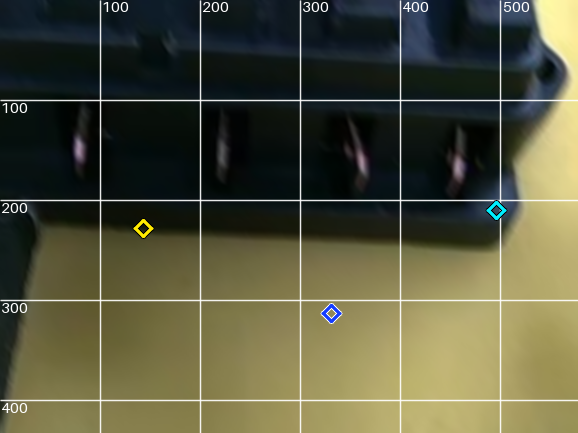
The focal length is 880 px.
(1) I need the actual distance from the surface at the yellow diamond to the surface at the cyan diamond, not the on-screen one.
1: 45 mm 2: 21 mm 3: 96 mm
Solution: 1
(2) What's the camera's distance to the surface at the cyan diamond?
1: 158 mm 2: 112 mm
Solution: 2
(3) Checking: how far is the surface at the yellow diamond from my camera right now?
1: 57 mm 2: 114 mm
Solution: 2
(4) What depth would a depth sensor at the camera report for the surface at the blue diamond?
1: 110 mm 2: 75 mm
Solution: 1
